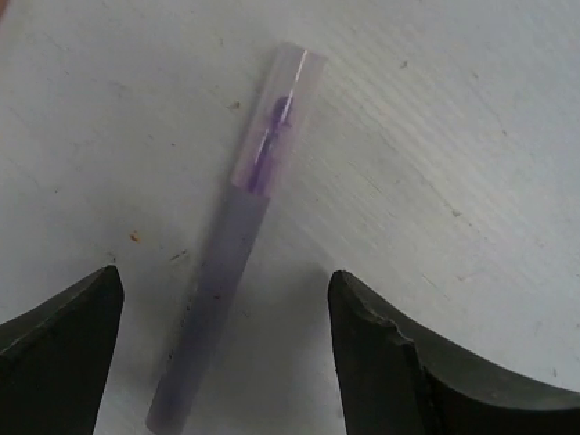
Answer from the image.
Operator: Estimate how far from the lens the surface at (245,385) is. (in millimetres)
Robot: 161 millimetres, roughly.
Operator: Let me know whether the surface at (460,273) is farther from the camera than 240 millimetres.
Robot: No.
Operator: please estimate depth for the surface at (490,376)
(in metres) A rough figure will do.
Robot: I'd estimate 0.08 metres.
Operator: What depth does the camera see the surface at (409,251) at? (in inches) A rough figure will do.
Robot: The camera is 6 inches from the surface at (409,251).
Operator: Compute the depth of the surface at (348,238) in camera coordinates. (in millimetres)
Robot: Somewhere near 154 millimetres.
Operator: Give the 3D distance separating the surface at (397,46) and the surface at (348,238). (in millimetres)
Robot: 53 millimetres or so.
